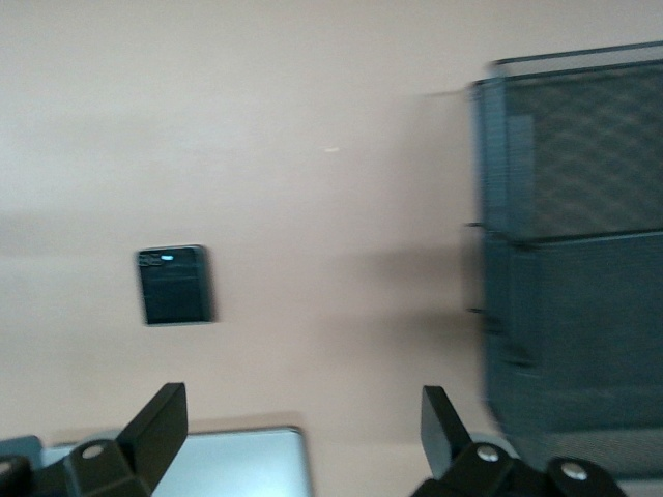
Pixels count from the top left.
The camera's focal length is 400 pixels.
What distance is the small black phone from the camera at?
A) 42.6 cm
B) 78.9 cm
A

Tell me the sideways distance I'd have to cover to line up with the small black phone.
A) left by 15.8 cm
B) right by 15.8 cm
A

